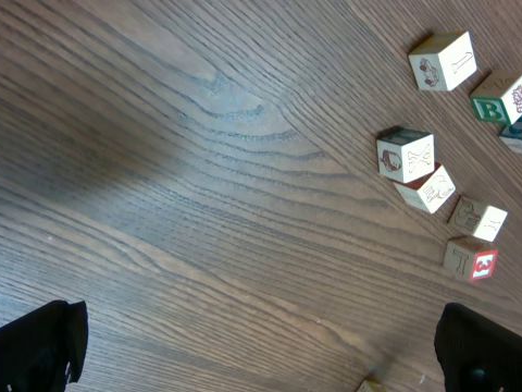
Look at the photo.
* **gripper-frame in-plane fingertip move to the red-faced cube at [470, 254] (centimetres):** 21 to the right and 12 down
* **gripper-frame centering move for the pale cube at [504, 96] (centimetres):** 20 to the right and 2 up
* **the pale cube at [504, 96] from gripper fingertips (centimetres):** 29
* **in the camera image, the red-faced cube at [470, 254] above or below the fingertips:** above
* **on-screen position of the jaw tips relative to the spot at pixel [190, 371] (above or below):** above
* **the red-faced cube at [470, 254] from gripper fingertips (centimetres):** 31
